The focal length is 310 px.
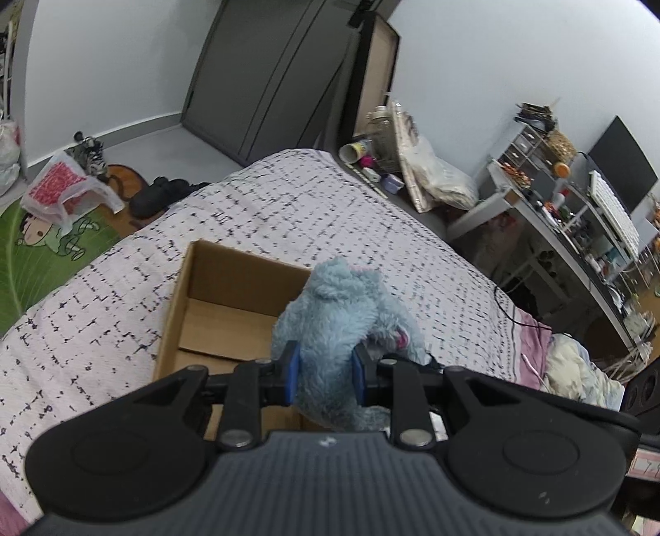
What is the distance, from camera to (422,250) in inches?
26.19

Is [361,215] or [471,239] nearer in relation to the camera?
[361,215]

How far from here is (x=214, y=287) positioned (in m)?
0.334

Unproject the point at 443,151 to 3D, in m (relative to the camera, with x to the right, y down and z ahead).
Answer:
(0.456, -0.481, 1.062)

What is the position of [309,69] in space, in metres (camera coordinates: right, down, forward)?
(-0.067, -0.859, 1.075)

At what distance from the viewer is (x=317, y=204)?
58.9 centimetres

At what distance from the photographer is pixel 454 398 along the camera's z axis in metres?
0.080

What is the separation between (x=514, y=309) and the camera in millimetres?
710

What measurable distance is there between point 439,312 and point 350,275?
0.443 meters

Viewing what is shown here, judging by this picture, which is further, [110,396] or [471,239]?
[471,239]

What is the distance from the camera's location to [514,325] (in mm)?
667

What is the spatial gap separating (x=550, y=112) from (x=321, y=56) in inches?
36.02

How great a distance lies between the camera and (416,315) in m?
0.515

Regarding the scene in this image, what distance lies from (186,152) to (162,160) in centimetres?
14.8

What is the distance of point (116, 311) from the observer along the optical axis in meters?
0.286

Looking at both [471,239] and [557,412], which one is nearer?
[557,412]

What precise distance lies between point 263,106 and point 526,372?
4.657ft

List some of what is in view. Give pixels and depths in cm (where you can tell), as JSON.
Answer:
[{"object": "fluffy blue plush toy", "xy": [342, 313], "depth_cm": 15.1}, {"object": "dark wardrobe", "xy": [268, 74], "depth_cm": 114.5}, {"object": "open cardboard box", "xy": [223, 289], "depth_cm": 33.7}, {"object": "green rug", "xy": [37, 256]}, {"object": "cluttered desk", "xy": [578, 215], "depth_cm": 74.8}]
